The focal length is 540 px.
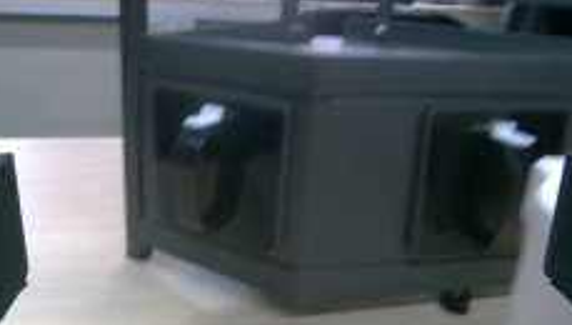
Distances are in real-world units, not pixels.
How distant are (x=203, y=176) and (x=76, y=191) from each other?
22.0 centimetres

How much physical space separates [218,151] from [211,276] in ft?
0.333

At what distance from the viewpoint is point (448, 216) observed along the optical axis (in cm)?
29.7

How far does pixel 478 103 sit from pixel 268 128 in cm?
10.7

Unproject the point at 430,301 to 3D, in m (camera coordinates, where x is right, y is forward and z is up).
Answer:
(0.083, 0.331, -0.080)

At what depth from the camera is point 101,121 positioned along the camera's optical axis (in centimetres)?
161.8

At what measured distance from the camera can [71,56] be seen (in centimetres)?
152.2

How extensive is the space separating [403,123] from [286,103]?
6.0cm

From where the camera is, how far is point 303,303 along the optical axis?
28.7 cm

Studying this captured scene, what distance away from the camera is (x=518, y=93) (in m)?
0.287

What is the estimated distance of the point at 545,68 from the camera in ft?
0.945

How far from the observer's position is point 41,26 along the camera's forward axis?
4.801 ft

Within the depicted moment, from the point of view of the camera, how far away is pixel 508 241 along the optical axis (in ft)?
1.015

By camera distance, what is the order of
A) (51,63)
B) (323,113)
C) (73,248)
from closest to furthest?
1. (323,113)
2. (73,248)
3. (51,63)

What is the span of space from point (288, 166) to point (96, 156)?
313 millimetres

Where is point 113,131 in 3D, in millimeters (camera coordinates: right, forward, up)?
(-538, 1644, 97)

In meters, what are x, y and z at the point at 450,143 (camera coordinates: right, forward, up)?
(0.082, 0.283, 0.010)

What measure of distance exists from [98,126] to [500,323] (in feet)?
4.900

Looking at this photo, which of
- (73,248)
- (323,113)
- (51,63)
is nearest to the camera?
(323,113)

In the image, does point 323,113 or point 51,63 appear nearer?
point 323,113

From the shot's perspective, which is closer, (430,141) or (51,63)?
(430,141)

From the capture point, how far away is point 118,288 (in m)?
0.309

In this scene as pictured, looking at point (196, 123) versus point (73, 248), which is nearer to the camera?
point (196, 123)
